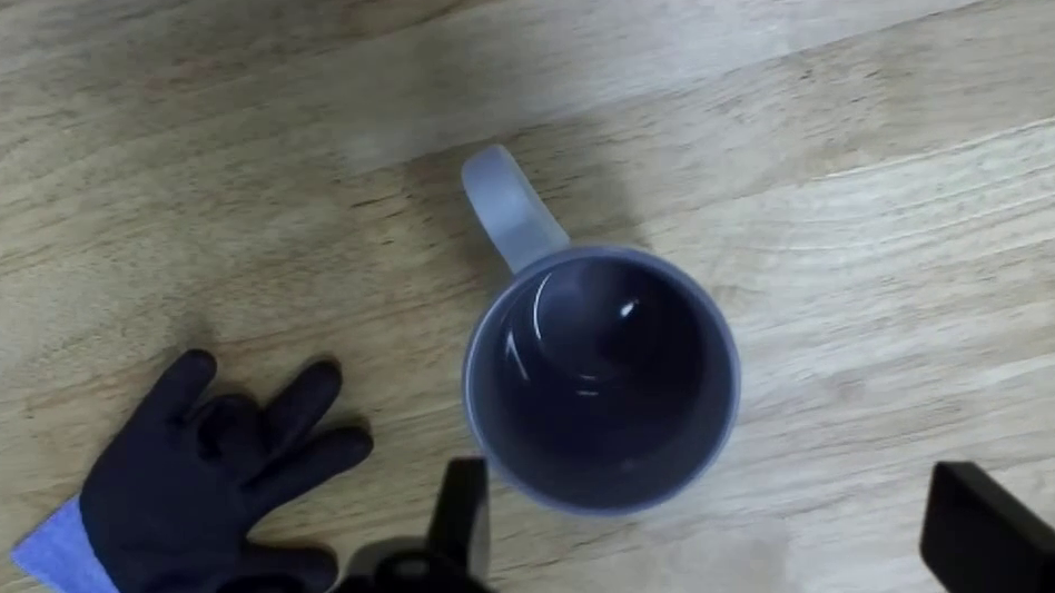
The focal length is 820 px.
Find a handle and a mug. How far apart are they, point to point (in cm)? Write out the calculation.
Handle: pixel (526, 234), depth ≈ 25.6 cm
Mug: pixel (601, 378), depth ≈ 36.5 cm
Offset in the image plane ≈ 5.2 cm
Depth offset = 36.5 − 25.6 = 10.9 cm
Distance = √(offset in the image plane² + depth offset²) = √(5.2² + 10.9²) = 12.1 cm
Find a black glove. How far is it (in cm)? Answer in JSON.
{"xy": [200, 467], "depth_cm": 37.6}
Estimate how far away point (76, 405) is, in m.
0.390
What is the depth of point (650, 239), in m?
0.359
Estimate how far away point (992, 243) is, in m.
0.354
